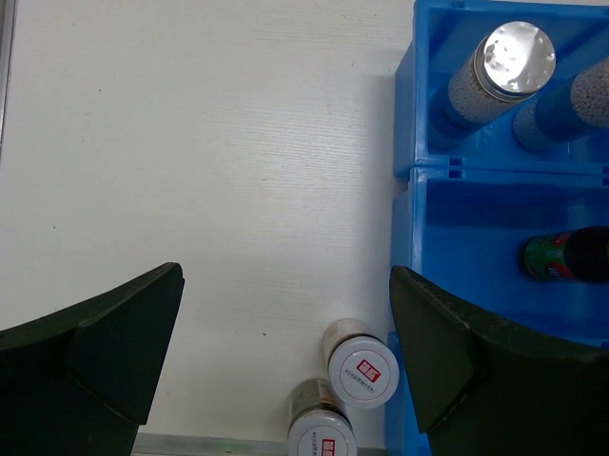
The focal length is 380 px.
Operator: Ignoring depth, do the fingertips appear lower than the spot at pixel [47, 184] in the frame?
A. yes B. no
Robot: A
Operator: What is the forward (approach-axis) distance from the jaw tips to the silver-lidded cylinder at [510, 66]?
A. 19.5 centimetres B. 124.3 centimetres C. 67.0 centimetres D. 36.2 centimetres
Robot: A
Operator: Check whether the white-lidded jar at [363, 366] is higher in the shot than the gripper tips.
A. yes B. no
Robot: B
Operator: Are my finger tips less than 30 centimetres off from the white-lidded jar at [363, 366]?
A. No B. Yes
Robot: B
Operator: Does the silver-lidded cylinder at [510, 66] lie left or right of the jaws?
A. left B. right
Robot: B
